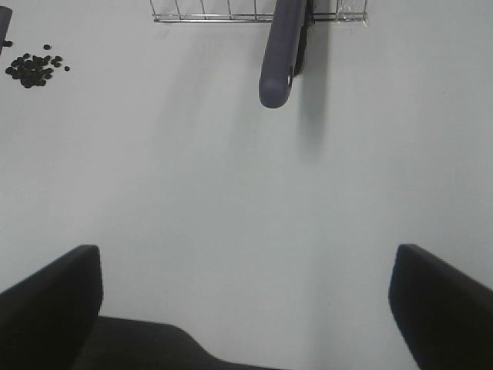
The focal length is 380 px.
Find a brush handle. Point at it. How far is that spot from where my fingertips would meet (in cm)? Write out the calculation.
Where the fingertips would meet: at (247, 271), depth ≈ 12.0 cm
Brush handle: at (281, 50), depth ≈ 33.3 cm
Ahead = object depth − fingertip depth = 33.3 − 12.0 = 21.3 cm
Right of the fingertips ≈ 3.0 cm
Down from the fingertips ≈ -13.6 cm
Total distance = √(ahead² + right² + down²) = √(21.3² + 3.0² + (-13.6)²) = 25.4 cm
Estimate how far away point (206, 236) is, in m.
0.405
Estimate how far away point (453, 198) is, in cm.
39.9
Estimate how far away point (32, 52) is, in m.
0.543
